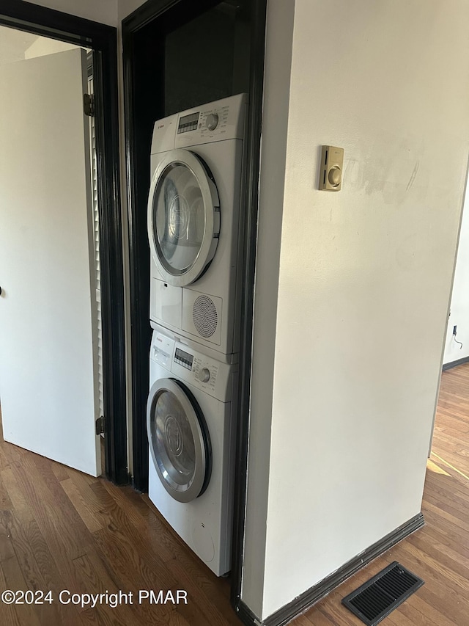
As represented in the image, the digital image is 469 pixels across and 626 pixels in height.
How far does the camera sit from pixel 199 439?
1604 millimetres

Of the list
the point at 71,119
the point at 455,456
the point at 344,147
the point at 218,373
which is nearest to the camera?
the point at 344,147

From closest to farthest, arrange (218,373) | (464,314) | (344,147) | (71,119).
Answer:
(344,147)
(218,373)
(71,119)
(464,314)

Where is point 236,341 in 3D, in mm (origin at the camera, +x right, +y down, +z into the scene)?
(6, 95, 1521)

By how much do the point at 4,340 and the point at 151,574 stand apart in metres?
1.52

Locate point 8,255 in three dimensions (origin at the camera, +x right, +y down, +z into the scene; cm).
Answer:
(-119, -30, 240)

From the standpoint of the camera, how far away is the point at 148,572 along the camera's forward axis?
1.74 m

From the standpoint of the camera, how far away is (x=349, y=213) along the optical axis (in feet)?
4.57

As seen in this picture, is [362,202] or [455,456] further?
[455,456]

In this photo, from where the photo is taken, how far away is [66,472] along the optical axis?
236cm

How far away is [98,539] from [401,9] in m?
2.20

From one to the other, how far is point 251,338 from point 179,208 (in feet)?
1.91

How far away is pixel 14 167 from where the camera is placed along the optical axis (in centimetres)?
227

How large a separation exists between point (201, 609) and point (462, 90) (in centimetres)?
206

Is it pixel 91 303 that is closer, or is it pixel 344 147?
pixel 344 147

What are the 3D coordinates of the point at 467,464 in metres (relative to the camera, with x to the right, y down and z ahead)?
(1.32, 0.86, 2.59)

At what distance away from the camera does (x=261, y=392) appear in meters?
1.37

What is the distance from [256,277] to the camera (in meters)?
1.33

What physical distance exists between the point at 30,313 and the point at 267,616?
5.80 ft

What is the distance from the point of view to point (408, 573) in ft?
5.83

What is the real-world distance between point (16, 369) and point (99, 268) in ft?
2.78

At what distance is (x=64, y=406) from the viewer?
2.35m

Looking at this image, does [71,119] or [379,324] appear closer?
[379,324]
